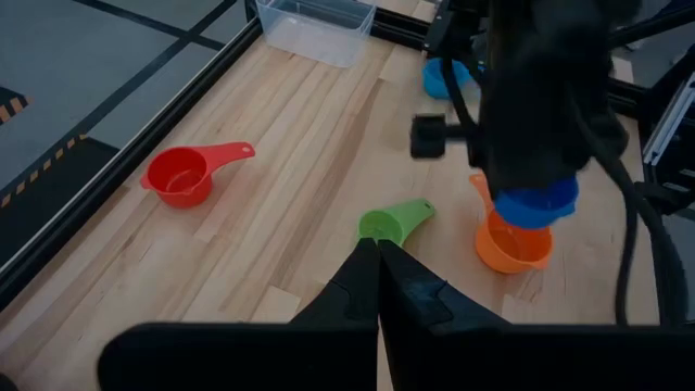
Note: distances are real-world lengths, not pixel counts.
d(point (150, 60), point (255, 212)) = 71.5 inches
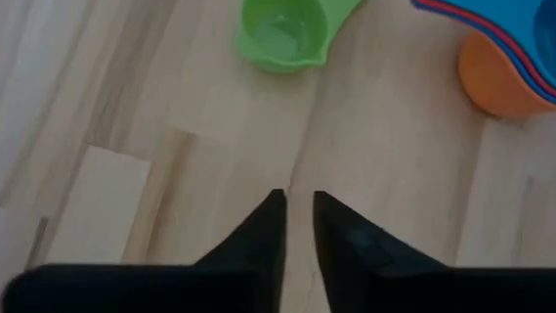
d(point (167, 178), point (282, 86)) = 4.0 inches
